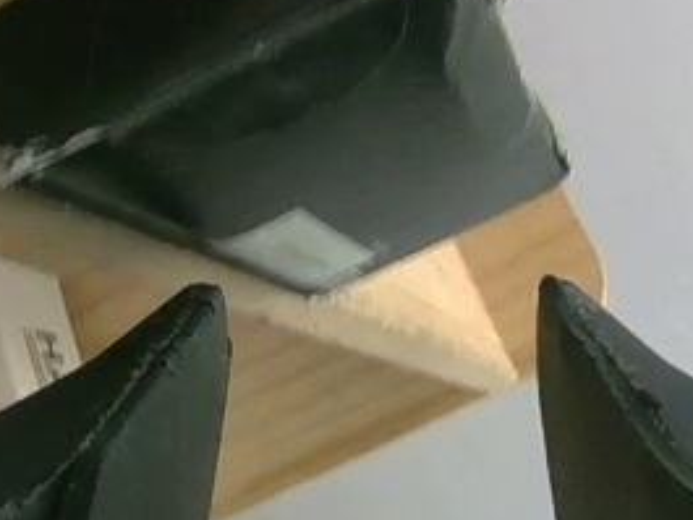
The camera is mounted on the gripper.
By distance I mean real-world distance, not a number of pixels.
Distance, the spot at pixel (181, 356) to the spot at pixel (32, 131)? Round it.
The distance is about 3 cm.
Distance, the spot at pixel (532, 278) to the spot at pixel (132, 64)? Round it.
The distance is about 35 cm.
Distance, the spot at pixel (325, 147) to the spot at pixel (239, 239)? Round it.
The distance is about 3 cm.
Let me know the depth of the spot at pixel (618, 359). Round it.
11 cm from the camera.
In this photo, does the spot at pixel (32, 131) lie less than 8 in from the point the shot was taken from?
yep
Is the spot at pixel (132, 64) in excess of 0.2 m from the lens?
nope
